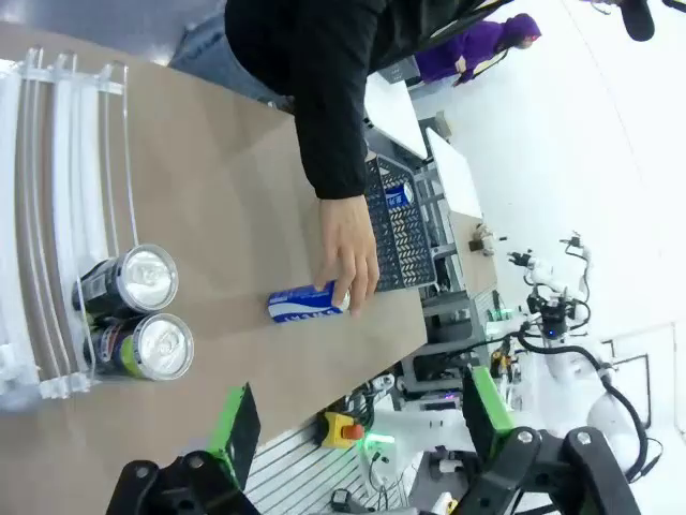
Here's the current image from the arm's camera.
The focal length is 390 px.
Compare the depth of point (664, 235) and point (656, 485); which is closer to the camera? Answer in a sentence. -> In this photo, of point (664, 235) and point (656, 485), the one closer to the camera is point (656, 485).
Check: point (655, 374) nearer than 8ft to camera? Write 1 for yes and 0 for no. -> 0
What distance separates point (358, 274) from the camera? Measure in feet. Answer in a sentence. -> The depth of point (358, 274) is 1.7ft.
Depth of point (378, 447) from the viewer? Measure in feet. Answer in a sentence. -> In this image, the depth of point (378, 447) is roughly 3.2ft.
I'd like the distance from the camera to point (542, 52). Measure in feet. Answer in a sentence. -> The distance between the lens and point (542, 52) is 12.5ft.
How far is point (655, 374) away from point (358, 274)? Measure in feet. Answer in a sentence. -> The actual distance between point (655, 374) and point (358, 274) is close to 14.4ft.
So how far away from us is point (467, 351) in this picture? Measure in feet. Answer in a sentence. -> Seen from the camera, point (467, 351) lies at a depth of 9.7ft.
